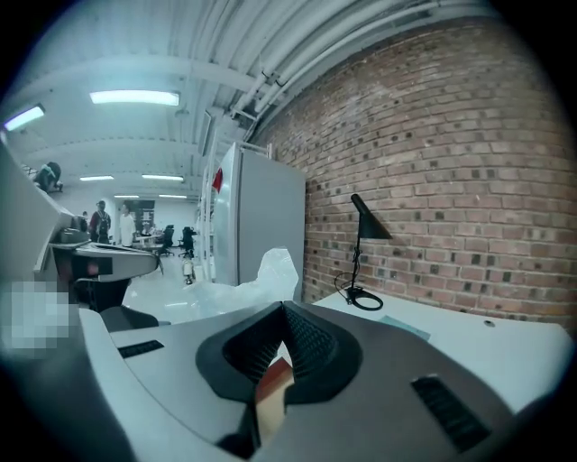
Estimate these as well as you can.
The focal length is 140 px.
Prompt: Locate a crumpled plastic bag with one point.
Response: (271, 272)

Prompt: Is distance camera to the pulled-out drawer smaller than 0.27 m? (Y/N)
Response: I can't spot any pulled-out drawer.

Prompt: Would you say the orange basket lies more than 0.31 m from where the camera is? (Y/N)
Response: The camera can't see the orange basket from here.

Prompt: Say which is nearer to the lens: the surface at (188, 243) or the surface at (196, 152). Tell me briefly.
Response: The surface at (196, 152) is closer.

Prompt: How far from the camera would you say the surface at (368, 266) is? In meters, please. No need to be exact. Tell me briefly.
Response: Estimated at 0.68 m.

